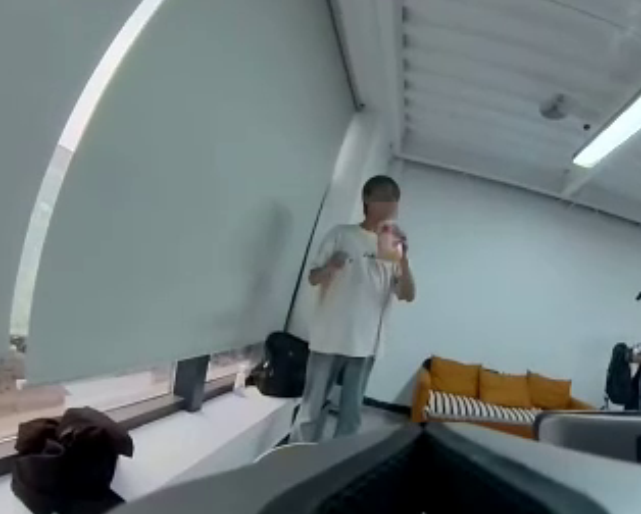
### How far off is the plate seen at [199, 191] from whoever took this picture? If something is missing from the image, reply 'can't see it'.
can't see it

### Locate the person and estimate the distance from the camera (feet). If something is missing from the image, reply 'can't see it'.
[356, 292], 4.8 feet

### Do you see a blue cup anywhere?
No.

